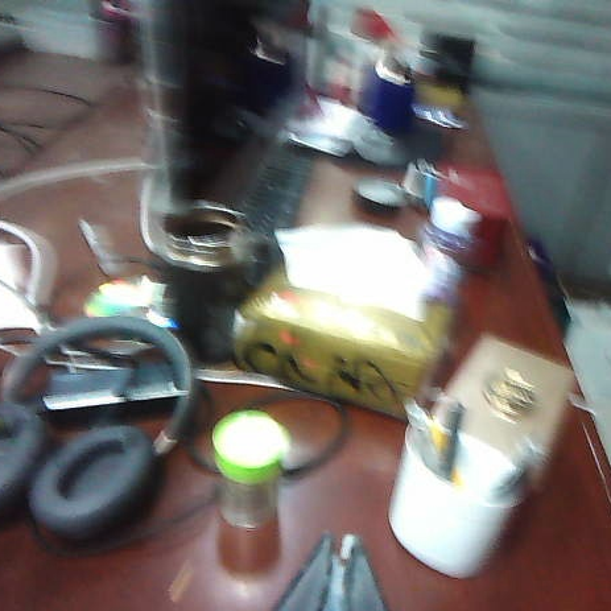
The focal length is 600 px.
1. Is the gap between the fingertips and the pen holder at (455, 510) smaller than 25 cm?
no
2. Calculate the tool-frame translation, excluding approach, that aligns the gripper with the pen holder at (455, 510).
5.1 cm right, 25.3 cm down
